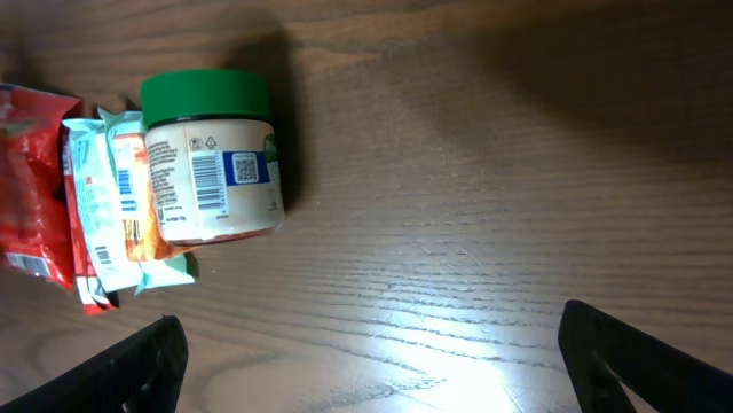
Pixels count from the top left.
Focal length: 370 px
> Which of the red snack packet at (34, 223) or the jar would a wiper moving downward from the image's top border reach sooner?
the jar
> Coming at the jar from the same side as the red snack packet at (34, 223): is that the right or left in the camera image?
left
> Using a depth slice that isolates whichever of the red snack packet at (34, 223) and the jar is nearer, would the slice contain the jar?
yes
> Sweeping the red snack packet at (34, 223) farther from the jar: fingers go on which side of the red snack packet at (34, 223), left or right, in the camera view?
right
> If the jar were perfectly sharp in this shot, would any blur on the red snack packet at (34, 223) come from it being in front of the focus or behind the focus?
behind the focus
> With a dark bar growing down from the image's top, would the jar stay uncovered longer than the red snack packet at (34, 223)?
no
